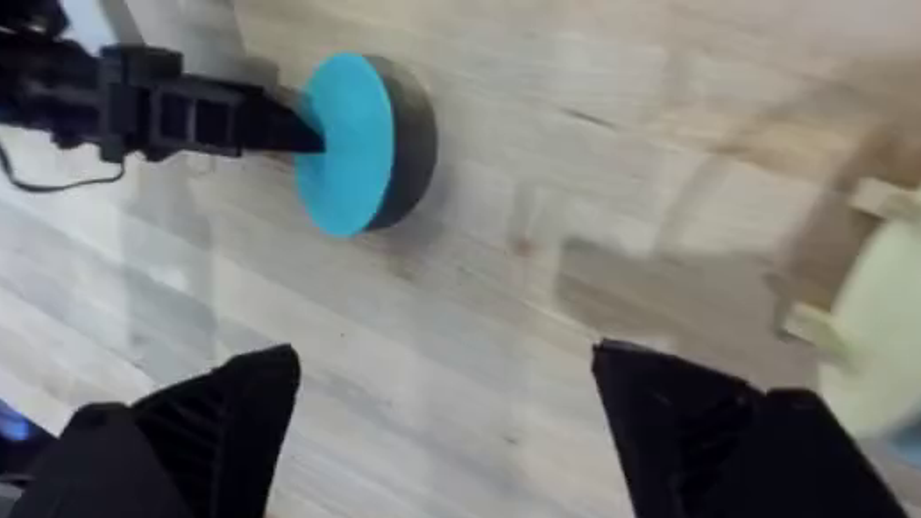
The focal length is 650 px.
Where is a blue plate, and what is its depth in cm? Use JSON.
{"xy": [348, 112], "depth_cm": 41.1}
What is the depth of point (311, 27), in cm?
44.0
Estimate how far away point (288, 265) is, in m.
0.487
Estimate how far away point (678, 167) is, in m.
0.355
